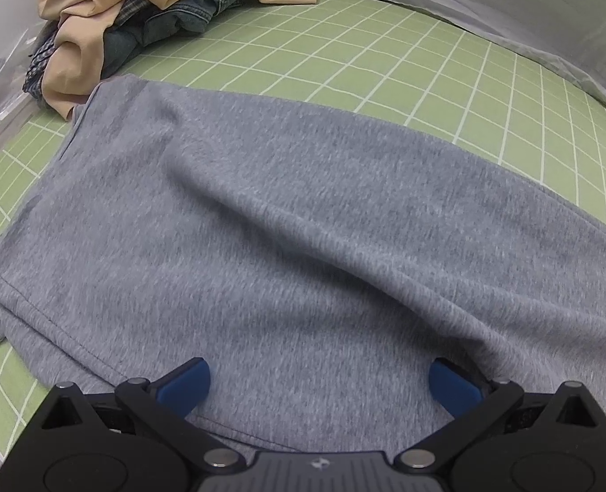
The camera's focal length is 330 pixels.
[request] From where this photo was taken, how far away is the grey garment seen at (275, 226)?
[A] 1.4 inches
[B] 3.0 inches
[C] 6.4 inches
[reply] [C]
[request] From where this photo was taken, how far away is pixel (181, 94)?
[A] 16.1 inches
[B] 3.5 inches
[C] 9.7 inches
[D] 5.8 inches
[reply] [C]
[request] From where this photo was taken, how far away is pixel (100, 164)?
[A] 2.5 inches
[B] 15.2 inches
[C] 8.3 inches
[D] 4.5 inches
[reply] [C]
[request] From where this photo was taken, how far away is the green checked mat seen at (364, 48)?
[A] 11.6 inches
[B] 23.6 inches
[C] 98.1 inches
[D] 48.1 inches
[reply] [A]
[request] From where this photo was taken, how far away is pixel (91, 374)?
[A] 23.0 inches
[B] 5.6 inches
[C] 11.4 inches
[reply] [B]
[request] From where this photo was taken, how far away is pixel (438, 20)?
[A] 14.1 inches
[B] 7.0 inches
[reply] [A]
